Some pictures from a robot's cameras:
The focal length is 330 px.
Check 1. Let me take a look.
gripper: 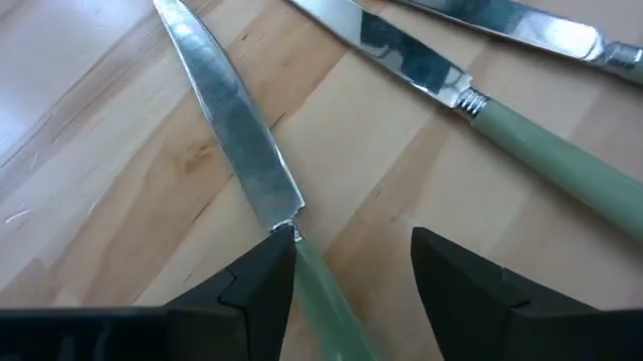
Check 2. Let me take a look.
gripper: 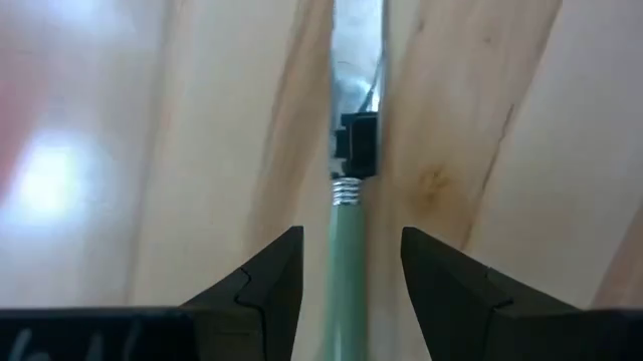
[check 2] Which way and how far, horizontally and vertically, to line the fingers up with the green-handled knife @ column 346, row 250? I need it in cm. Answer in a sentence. Depth aside, aligning with the green-handled knife @ column 346, row 250 needs a move of 0.1 centimeters left and 1.2 centimeters down.
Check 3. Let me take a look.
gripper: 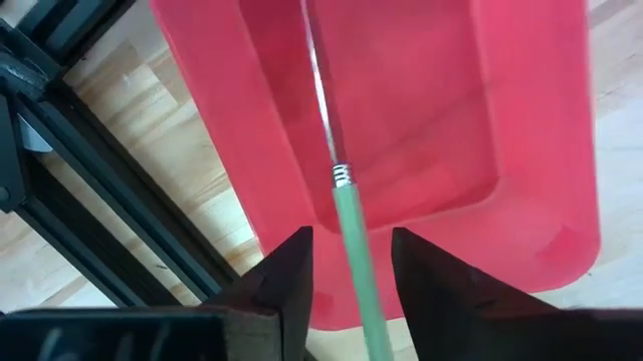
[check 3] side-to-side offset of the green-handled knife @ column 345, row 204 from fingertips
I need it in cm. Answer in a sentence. The lateral shift required before the jaws line up with the green-handled knife @ column 345, row 204 is 0.2 centimeters left.
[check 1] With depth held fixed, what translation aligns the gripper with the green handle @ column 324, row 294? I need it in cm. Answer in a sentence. The gripper is lined up with the green handle @ column 324, row 294 once it moves 1.0 centimeters left and 1.9 centimeters down.
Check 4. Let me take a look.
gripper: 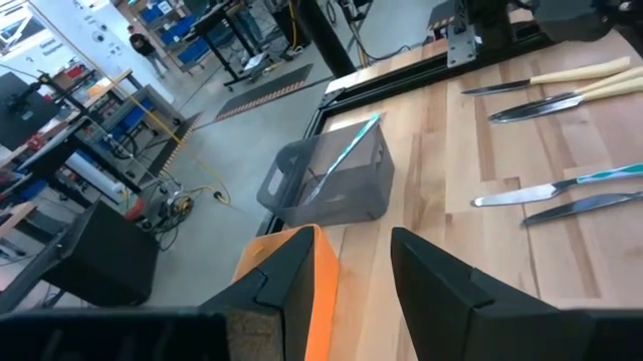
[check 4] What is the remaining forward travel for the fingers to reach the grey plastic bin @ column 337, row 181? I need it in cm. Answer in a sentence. Counting only the direction the gripper points, the grey plastic bin @ column 337, row 181 is ahead of the jaw tips by 35.6 centimeters.
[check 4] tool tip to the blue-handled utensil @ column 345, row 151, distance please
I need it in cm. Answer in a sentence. The blue-handled utensil @ column 345, row 151 sits 40.1 centimeters from the gripper's fingertips.
